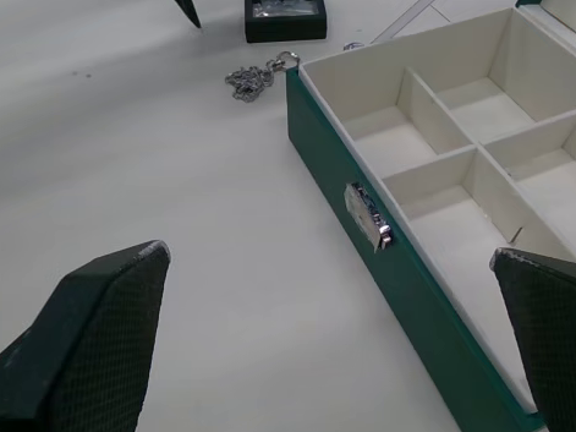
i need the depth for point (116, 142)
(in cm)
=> approx. 33.6 cm
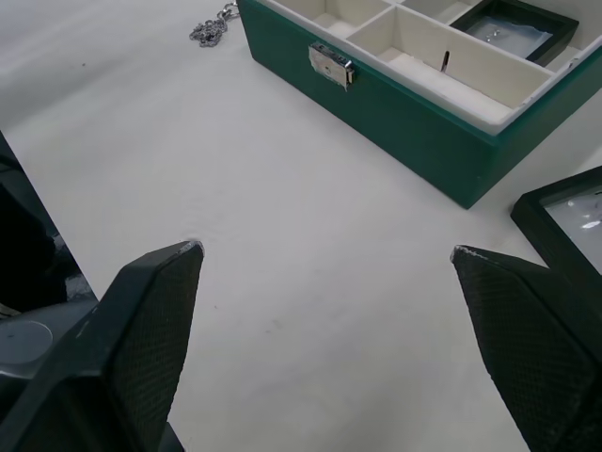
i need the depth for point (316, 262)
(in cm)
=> approx. 21.4 cm
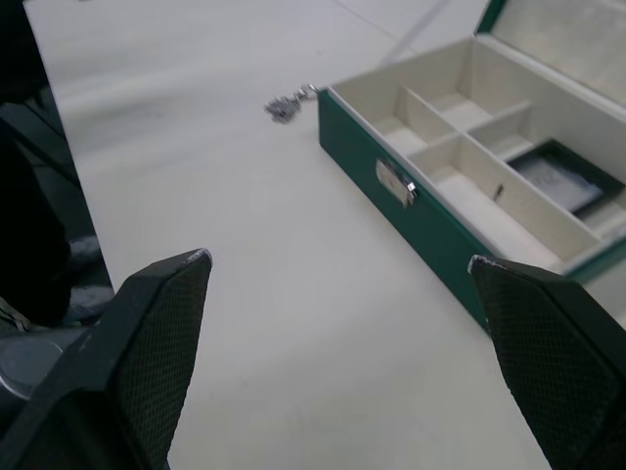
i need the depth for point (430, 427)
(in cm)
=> approx. 20.7 cm
